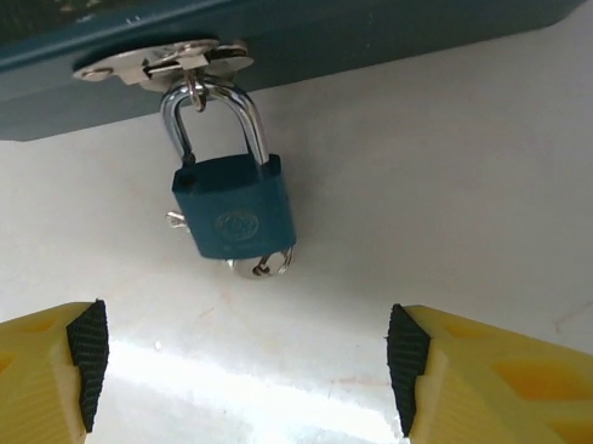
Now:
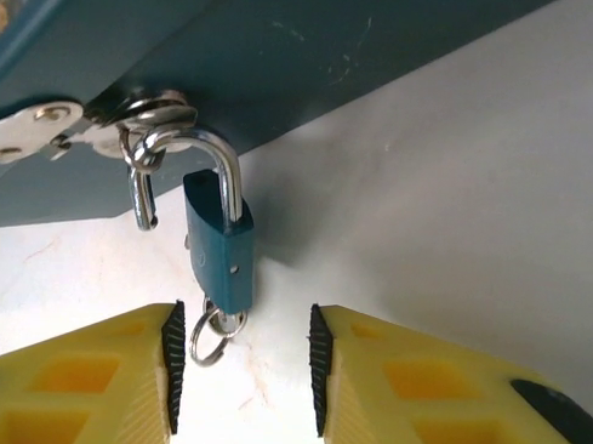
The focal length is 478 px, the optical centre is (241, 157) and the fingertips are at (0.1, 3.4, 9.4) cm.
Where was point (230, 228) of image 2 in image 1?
[262, 173]
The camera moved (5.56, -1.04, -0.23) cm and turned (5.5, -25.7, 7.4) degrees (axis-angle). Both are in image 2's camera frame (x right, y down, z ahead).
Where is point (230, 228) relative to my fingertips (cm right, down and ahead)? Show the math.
Match in image 1: (262, 173)
Lens distortion: small
Corrected for the turn = (262, 173) rotated by (-5.5, 25.7, -7.4) degrees = (504, 207)
Parallax in x = 504 - 230 = 274 px
Pixels from centre = 504 - 241 = 263 px
Depth = (focal length × move right - pixels from centre × move ahead) / parallax = (478 × 5.56 - 263 × (-0.23)) / 274 = (2657.68 - (-60.49)) / 274 = 2718.17 / 274 = 9.9 cm
Right of the camera = (x - centre x) × depth / focal length = (230 - 241) × 9.9 / 478 = -0.2 cm
Down from the camera = (y - centre y) × depth / focal length = (228 - 157) × 9.9 / 478 = 1.5 cm
From the fingertips = (right, down, depth) - fingertips = (-0.2, 1.5, 9.9) - (0.1, 3.4, 9.4) = (-0.3, -1.9, 0.5) cm
Would closing now pinch that exact spot? maybe
